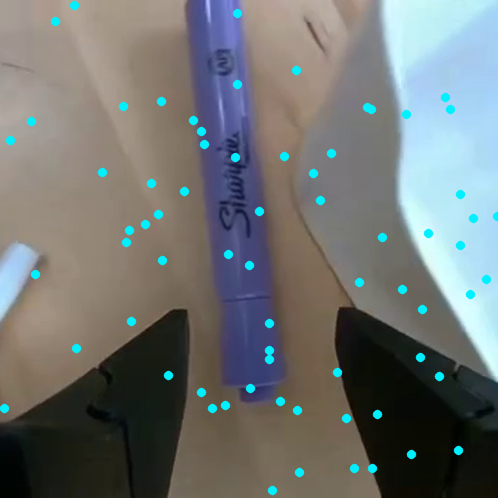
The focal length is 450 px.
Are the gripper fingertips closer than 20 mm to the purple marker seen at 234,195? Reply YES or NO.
NO.

